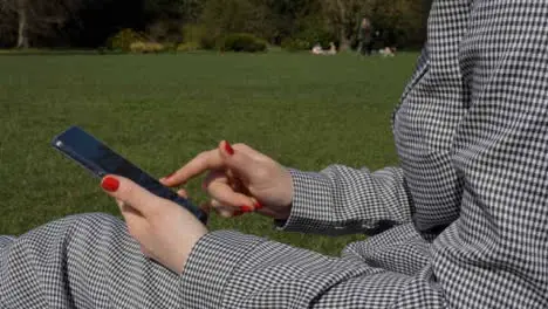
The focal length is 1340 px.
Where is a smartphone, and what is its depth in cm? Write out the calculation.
Location: (114, 165)
Edges: (56, 136), (206, 215)
Apparent size = sqrt((206 - 56)^2 + (215 - 136)^2) = 170 px
Actual size ≈ 15.0 cm
Depth = focal length * actual size / apparent size = 1340 * 15.0 / 170 = 118.2 cm
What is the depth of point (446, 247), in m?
1.028
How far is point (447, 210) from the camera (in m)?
1.113
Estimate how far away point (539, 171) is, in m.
0.982
